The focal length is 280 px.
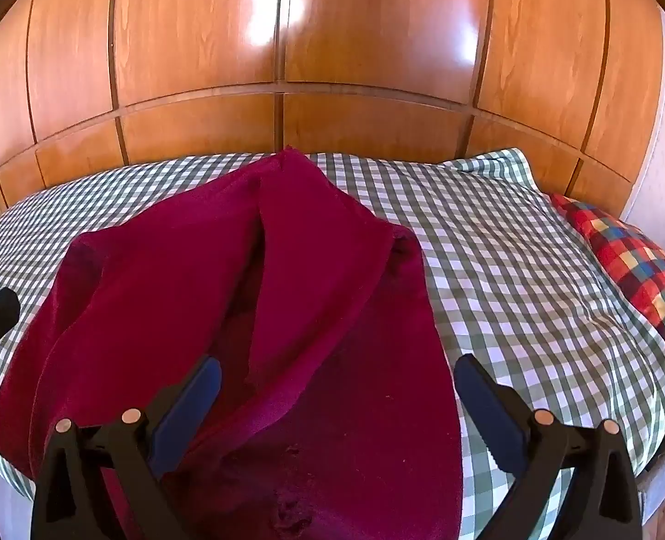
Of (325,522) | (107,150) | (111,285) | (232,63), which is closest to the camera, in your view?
(325,522)

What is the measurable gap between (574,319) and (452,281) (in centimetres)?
17.0

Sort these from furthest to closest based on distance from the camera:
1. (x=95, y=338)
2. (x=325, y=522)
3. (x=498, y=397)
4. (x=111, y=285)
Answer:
(x=111, y=285) → (x=95, y=338) → (x=325, y=522) → (x=498, y=397)

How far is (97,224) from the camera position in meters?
0.318

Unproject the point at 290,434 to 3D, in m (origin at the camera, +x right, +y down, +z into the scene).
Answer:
(-0.023, 0.090, 0.137)

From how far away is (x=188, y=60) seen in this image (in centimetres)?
38.3

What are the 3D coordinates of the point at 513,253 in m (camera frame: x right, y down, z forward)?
(0.235, -0.023, 0.319)

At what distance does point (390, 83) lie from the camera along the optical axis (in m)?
0.436

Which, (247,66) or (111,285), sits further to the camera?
(247,66)

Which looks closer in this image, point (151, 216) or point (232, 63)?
point (151, 216)

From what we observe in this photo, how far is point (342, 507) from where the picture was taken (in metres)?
0.106

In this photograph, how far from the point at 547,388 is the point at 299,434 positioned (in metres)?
0.203

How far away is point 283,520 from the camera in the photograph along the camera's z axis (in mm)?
99

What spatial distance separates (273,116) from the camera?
18.81 inches

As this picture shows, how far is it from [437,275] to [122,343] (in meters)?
0.282

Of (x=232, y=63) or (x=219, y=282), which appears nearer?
(x=219, y=282)

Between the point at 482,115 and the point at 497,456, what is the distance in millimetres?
609

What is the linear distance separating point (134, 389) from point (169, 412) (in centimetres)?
10.5

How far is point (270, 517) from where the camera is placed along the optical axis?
100mm

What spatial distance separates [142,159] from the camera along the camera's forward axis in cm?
50.5

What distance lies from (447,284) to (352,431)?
0.584ft

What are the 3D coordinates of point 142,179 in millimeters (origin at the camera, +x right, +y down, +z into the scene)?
(-340, -166, 410)

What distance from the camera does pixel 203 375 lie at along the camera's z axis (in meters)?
0.088
